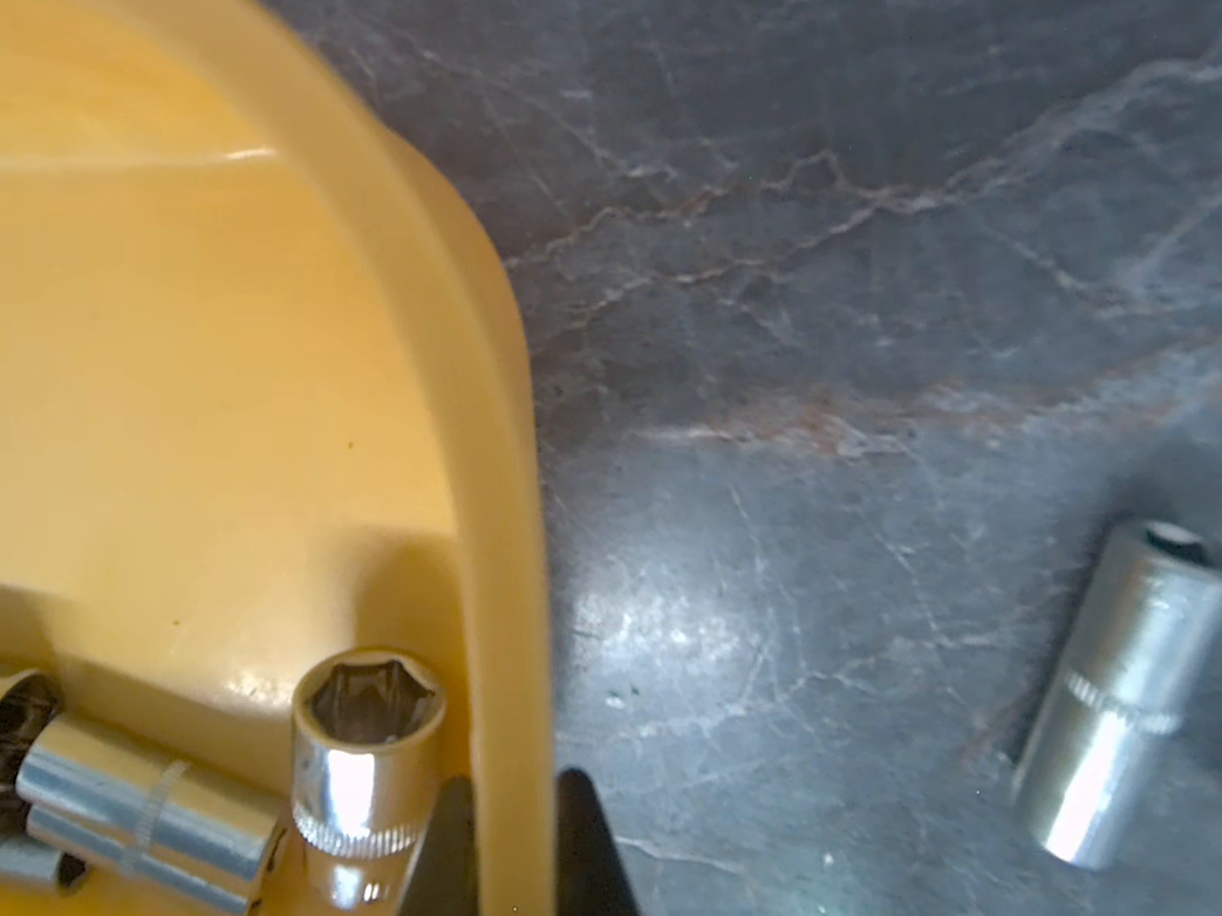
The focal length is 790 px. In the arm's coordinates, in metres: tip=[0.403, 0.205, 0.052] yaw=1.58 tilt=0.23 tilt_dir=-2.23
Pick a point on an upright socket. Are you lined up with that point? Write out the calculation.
Upright socket: at (368, 768)
Spot straight below the gripper: (564, 598)
Offset right in the picture ≈ -0.025 m
Offset up in the picture ≈ -0.011 m
Picture right, in the arm's axes = (cos(yaw), sin(yaw)) = (cos(1.58), sin(1.58)) = (-0.009, 1.000)
Picture up, in the arm's axes = (-sin(yaw), cos(yaw)) = (-1.000, -0.009)
Move = offset right × picture right + offset up × picture up = -0.025 × (-0.009, 1.000) + (-0.011) × (-1.000, -0.009) = (0.011, -0.025) m
Goal = tip + move = (0.403, 0.205) + (0.011, -0.025) = (0.414, 0.180) m
Length of the move = √(0.011² + (-0.025)²) = 0.027 m
Lined up (within 0.02 m)? 0.027 ≥ 0.02, so no
